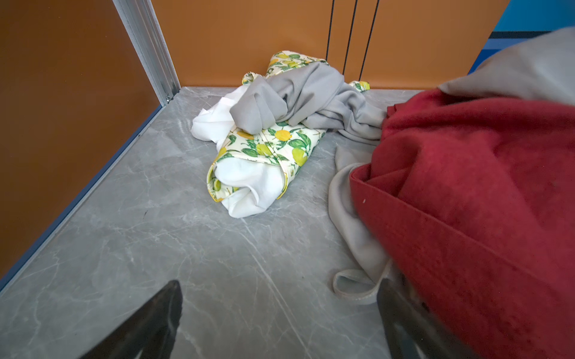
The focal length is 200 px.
What up/down adjustment of the end effector, in its own frame, centers it on the grey garment seen at (x=306, y=95) in metres? No need to be exact.

0.06m up.

Estimate how far the dark red garment seen at (x=464, y=190) sits to the left or right of the gripper tips. (in metres) No need to be exact.

0.10m right.

how far ahead of the gripper tips is the pastel floral cloth seen at (x=282, y=146) along its axis
(in metres) No need to be exact.

0.16m.

Shift needed to aim at the pastel floral cloth seen at (x=282, y=146), excluding any forward motion in metres? No need to be exact.

0.00m right; 0.01m up.

As viewed from the wrist camera, by how much is the dark red garment seen at (x=464, y=190) above or below the gripper's line in metres? No need to be exact.

0.03m up.

In which lateral direction, left or right, does the grey garment seen at (x=306, y=95) sit relative to the gripper?

Right.

I need the approach-axis distance from the fingertips to the dark red garment seen at (x=464, y=190). (in metres) No need to be exact.

0.03m.

